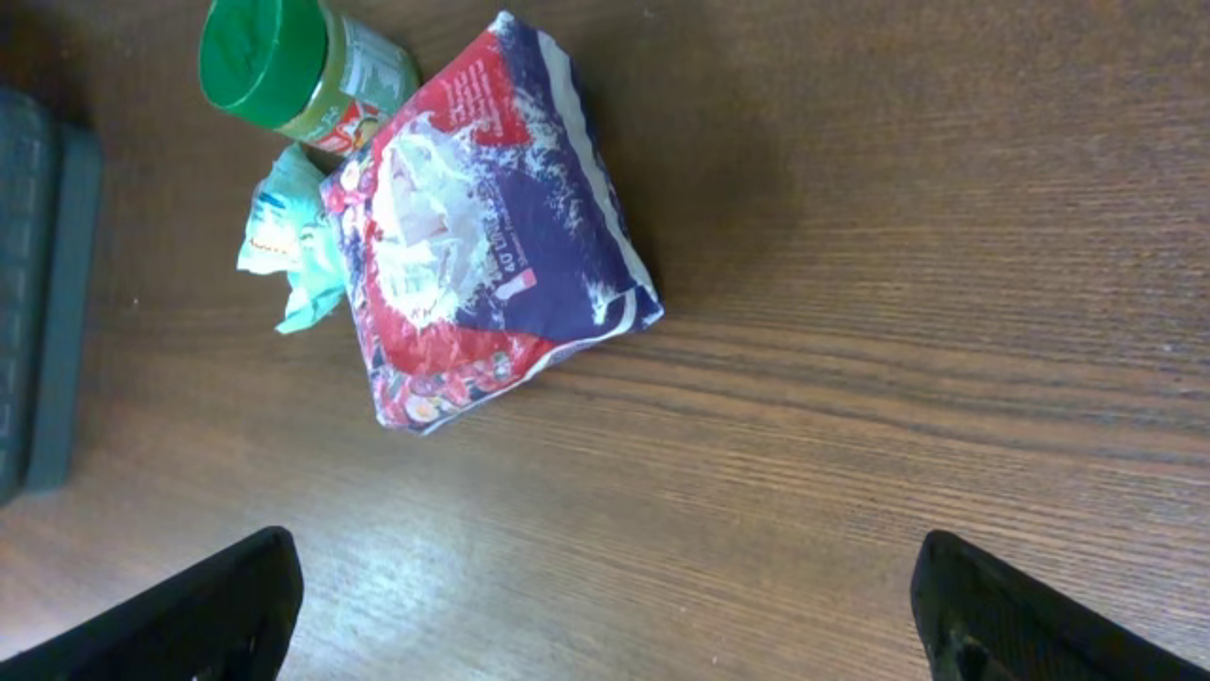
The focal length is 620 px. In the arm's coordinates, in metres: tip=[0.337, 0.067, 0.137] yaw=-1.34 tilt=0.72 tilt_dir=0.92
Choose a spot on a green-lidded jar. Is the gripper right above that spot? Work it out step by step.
Green-lidded jar: at (305, 74)
Where the gripper would land: (801, 473)
Offset right in the picture ≈ -0.196 m
Offset up in the picture ≈ 0.171 m
Picture right, in the arm's axes = (cos(yaw), sin(yaw)) = (cos(-1.34), sin(-1.34)) = (0.229, -0.973)
Picture up, in the arm's axes = (-sin(yaw), cos(yaw)) = (0.973, 0.229)
Move = offset right × picture right + offset up × picture up = -0.196 × (0.229, -0.973) + 0.171 × (0.973, 0.229) = (0.121, 0.230) m
New position = tip + move = (0.337, 0.067) + (0.121, 0.230) = (0.458, 0.297) m
Distance to move = √(0.121² + 0.230²) = 0.260 m
Lined up (within 0.02 m)? 0.260 ≥ 0.02, so no
